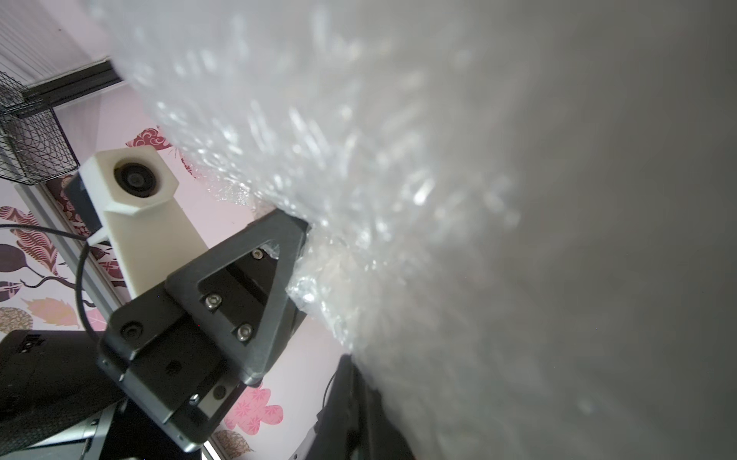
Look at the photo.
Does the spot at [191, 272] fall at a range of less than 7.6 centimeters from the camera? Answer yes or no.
no
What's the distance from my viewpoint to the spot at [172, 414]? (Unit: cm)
11.4
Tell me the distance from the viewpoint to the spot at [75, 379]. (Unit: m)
0.145
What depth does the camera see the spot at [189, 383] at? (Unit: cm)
12.1
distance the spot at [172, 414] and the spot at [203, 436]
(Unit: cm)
1.8
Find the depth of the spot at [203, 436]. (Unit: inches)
4.7
